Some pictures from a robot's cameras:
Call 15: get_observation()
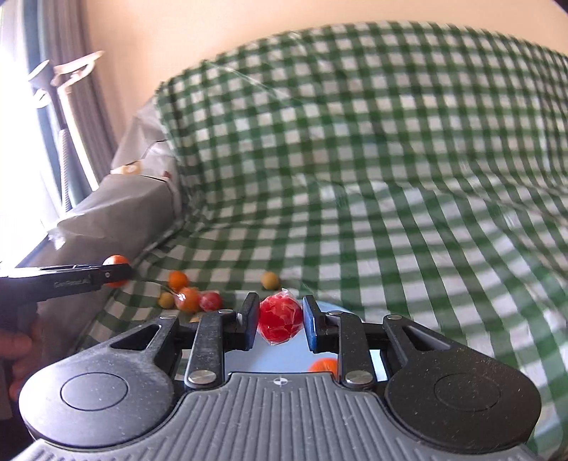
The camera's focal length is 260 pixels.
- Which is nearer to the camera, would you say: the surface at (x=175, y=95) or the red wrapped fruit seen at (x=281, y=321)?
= red wrapped fruit seen at (x=281, y=321)
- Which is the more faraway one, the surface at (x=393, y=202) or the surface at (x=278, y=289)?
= surface at (x=393, y=202)
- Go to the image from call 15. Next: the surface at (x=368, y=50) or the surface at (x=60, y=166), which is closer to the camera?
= surface at (x=368, y=50)
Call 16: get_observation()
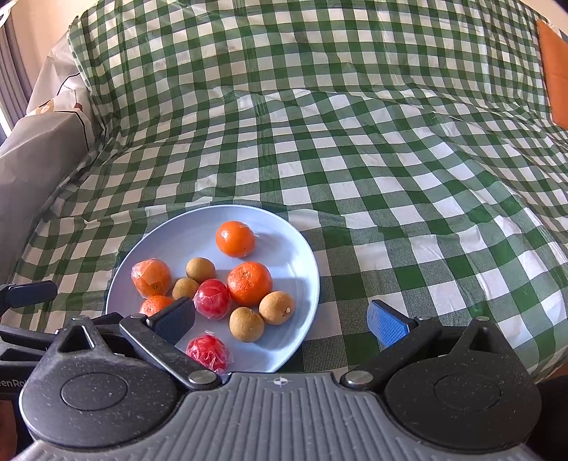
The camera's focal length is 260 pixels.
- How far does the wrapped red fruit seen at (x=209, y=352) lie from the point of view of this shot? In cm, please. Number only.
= 17.1
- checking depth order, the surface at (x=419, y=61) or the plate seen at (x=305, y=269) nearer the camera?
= plate seen at (x=305, y=269)
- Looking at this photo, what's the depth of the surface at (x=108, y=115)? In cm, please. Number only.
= 49.9
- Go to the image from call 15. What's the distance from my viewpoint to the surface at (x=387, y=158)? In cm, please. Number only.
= 56.5
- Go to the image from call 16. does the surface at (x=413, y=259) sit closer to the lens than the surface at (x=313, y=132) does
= yes
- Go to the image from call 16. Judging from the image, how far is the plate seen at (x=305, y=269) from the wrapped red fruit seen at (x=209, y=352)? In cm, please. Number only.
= 10.2
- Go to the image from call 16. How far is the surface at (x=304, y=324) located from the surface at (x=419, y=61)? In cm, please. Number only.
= 65.5
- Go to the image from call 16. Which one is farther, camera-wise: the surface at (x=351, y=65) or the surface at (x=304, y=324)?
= surface at (x=351, y=65)
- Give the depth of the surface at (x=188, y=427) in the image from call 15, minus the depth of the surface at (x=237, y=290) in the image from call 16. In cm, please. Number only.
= -16.8
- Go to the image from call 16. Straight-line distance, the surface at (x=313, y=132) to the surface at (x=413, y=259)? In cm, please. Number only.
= 27.9
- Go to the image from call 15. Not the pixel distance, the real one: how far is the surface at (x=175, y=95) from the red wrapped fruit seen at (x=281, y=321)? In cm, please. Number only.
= 75.1
